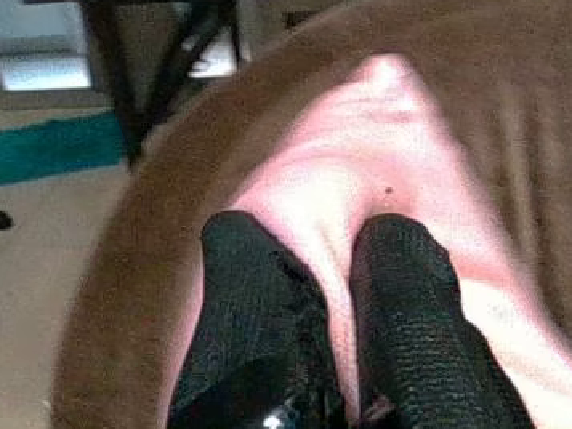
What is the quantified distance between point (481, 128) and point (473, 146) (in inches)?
0.61

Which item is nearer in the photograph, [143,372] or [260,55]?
[143,372]

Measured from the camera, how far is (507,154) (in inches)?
20.69

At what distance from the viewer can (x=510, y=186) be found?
1.735 ft

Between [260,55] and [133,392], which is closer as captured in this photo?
[133,392]

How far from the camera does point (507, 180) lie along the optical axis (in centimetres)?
52.8

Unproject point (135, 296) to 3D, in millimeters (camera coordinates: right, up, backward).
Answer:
(-101, -55, -439)

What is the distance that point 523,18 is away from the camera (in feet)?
1.742

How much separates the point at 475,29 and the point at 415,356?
515 millimetres

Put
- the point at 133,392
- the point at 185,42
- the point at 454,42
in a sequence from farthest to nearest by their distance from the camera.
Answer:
the point at 185,42 → the point at 454,42 → the point at 133,392

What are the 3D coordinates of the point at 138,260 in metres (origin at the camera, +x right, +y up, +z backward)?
(-0.101, -0.031, -0.451)

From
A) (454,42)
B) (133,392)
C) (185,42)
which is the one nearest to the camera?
(133,392)

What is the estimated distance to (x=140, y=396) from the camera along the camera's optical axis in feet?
1.371

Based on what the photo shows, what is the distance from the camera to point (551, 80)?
20.52 inches

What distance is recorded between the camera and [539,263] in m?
0.541

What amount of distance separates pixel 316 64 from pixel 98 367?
0.285 metres

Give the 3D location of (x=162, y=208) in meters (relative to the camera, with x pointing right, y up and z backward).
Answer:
(-0.088, 0.004, -0.467)

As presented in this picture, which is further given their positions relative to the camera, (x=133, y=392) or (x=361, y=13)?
(x=361, y=13)

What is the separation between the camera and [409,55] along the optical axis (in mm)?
529

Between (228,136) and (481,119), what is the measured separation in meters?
0.203

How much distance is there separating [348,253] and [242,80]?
0.468 metres

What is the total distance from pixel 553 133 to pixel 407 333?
503 mm

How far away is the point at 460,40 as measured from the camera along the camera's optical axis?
531mm
